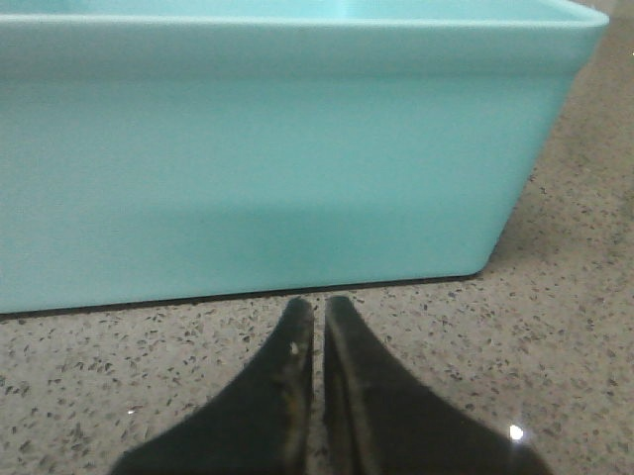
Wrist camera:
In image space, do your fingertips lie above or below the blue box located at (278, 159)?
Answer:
below
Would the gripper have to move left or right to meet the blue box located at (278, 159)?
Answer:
left
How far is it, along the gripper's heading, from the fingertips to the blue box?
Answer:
around 1.8 in
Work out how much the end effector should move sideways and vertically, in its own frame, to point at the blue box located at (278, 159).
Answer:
left 0.4 in and up 1.4 in
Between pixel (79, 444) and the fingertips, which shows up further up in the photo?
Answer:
the fingertips
